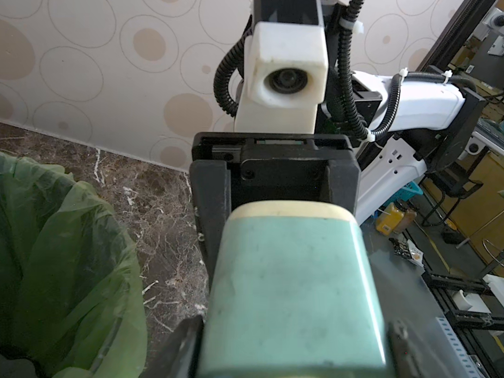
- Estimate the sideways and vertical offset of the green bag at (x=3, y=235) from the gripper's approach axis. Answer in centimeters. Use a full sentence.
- In gripper coordinates, pointing the fingers straight at the green bag at (x=3, y=235) calls for a shift of 21.8 centimeters to the left and 6.6 centimeters down.
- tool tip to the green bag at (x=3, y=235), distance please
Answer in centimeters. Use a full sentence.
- The gap between the jaw tips and the green bag at (x=3, y=235) is about 25.7 centimeters.
